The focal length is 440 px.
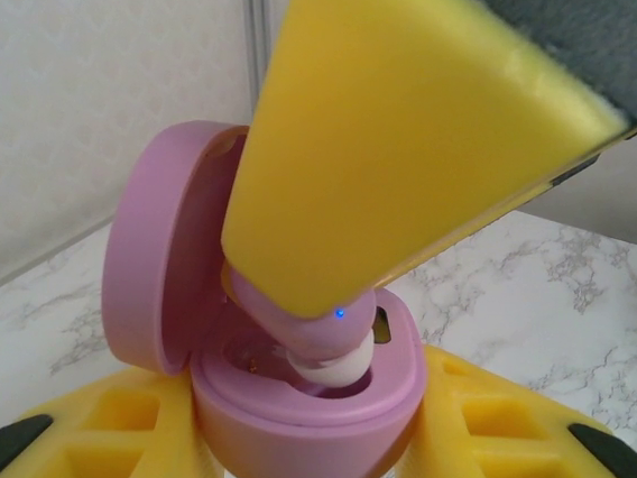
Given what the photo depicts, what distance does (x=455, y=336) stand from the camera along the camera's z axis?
0.478 m

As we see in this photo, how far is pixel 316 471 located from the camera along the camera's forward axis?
63mm

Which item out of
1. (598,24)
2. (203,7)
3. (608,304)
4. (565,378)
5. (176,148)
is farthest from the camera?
(203,7)

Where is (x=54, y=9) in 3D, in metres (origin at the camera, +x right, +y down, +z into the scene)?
(-0.311, -0.270, 0.503)

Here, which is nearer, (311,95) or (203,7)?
(311,95)

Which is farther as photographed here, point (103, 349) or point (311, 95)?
point (103, 349)

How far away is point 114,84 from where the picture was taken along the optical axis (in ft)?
1.988

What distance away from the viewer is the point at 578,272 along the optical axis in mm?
566

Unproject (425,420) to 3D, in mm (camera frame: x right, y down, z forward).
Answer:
(16, 27, 65)

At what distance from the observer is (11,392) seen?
40.7 cm

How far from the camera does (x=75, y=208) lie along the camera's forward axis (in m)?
0.617

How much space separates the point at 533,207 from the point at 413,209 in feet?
2.523

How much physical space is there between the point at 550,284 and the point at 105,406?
0.575 meters

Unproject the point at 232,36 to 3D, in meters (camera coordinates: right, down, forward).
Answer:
(-0.155, -0.364, 0.783)

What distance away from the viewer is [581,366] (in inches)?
17.67

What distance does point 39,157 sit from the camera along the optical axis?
0.546 meters

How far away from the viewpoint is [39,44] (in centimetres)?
50.0

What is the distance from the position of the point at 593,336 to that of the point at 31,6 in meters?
0.720

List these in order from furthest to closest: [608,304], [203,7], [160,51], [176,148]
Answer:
[203,7]
[160,51]
[608,304]
[176,148]

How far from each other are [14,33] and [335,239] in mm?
590

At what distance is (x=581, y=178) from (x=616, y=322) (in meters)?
0.263

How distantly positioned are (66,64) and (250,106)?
1.332 ft

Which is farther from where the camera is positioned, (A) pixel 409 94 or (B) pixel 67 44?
(B) pixel 67 44
